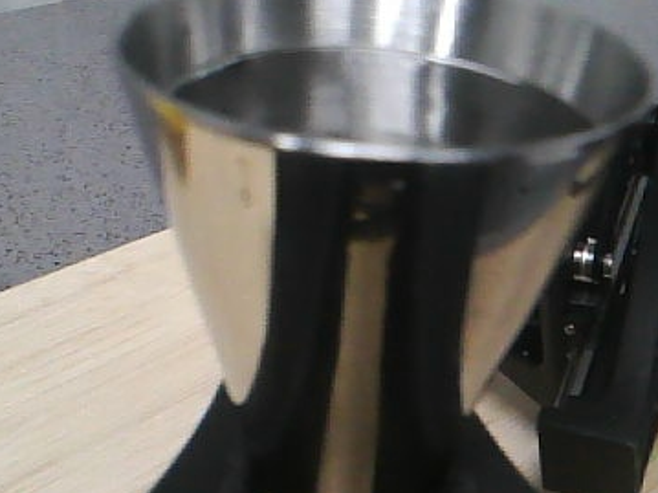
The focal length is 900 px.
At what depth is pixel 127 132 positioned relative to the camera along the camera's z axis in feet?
1.435

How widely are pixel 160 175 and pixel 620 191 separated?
0.171m

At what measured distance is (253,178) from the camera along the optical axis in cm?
6.6

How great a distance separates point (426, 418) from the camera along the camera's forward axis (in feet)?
0.269

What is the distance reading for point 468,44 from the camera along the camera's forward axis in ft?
0.328

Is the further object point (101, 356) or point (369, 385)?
point (101, 356)

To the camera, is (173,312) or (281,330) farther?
(173,312)

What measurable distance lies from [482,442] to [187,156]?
0.044m

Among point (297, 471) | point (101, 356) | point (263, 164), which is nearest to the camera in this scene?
point (263, 164)

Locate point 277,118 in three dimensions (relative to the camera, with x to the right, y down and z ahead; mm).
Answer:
(-5, -13, 94)

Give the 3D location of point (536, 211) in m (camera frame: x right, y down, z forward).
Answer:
(0.016, -0.003, 0.068)

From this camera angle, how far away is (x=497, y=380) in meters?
0.261

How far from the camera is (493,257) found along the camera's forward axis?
70 mm

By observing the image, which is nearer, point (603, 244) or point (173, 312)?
point (603, 244)

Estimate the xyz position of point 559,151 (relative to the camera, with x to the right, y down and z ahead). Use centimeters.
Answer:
(1.7, -0.7, 6.5)

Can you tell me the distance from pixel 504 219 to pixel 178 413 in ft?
0.634

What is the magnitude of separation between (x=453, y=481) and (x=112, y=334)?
0.663ft

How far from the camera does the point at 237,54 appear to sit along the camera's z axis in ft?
0.321

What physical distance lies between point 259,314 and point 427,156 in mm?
22

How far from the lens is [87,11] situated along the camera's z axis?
1.955 ft

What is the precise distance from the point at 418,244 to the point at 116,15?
569 millimetres

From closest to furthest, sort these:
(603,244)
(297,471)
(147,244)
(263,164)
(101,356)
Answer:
1. (263,164)
2. (297,471)
3. (603,244)
4. (101,356)
5. (147,244)

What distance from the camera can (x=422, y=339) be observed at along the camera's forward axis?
0.245ft
